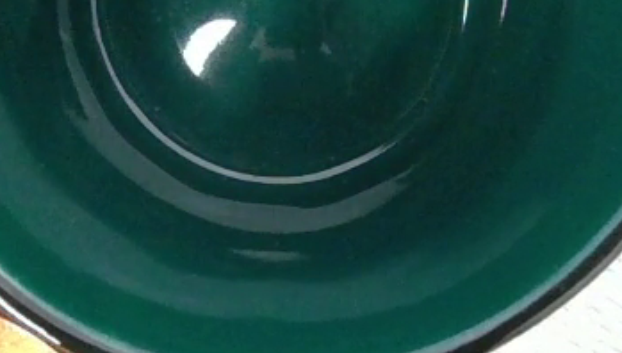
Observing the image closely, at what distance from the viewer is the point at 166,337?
0.084 metres

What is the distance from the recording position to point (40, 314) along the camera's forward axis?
7.8cm

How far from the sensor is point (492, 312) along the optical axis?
82mm

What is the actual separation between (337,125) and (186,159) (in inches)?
1.14

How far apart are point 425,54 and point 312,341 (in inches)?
2.87

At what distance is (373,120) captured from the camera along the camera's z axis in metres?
0.144

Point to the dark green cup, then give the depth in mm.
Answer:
(280,18), 144 mm

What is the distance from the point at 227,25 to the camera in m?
0.144

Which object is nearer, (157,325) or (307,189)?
(157,325)

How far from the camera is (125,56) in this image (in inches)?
5.44

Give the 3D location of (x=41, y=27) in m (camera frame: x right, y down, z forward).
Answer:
(-0.042, -0.023, 0.118)

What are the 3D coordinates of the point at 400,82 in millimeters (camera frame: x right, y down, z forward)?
(16, -17, 144)

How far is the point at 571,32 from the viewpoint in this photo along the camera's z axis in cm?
10.9

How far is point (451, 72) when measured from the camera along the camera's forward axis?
13.9cm

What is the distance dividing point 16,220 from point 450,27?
8.5 cm
